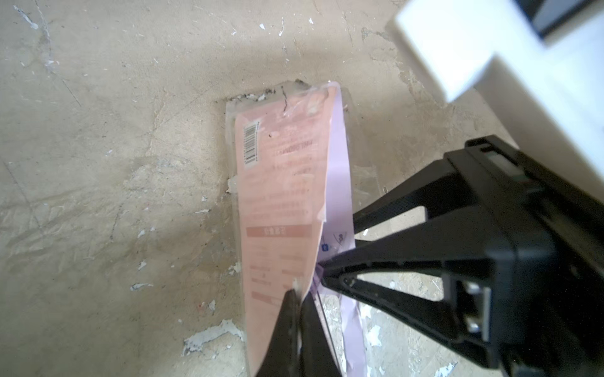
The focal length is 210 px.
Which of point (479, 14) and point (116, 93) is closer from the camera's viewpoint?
point (479, 14)

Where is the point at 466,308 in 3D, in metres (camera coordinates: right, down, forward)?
(0.070, 0.048, 0.088)

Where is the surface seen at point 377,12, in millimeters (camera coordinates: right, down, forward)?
(123, -257, 335)

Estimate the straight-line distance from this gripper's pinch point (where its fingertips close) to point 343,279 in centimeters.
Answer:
2.8

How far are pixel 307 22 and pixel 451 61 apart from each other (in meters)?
0.26

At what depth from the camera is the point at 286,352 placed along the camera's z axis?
63 mm

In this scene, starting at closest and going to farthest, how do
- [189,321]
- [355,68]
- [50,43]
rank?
[189,321] → [50,43] → [355,68]

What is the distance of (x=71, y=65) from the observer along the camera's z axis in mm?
167

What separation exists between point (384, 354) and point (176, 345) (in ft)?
0.53

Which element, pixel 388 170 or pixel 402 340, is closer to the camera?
pixel 402 340

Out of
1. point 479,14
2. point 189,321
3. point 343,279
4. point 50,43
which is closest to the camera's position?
point 479,14

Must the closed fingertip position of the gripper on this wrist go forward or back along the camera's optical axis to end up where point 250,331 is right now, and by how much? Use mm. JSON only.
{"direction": "forward", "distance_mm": 42}

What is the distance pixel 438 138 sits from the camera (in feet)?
0.95

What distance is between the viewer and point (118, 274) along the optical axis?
139 mm

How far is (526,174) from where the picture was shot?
90 mm

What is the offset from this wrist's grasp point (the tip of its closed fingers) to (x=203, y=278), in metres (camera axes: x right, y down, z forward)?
(-0.070, 0.013, 0.058)

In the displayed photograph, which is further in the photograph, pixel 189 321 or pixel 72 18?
pixel 72 18

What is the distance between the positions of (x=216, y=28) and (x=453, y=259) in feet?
0.89

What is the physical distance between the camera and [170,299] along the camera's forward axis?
0.471ft

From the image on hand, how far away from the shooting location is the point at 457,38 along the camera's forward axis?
65 millimetres

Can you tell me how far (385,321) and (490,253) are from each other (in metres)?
0.15

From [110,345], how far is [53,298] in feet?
0.14

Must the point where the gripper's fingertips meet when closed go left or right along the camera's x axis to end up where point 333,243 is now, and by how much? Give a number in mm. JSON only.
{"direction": "right", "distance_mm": 19}

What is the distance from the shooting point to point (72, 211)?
5.53 inches

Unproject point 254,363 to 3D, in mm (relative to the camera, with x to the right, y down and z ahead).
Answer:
(-29, 106, 135)

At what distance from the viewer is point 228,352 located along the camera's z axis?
0.14 metres

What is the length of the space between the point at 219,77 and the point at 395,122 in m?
0.21
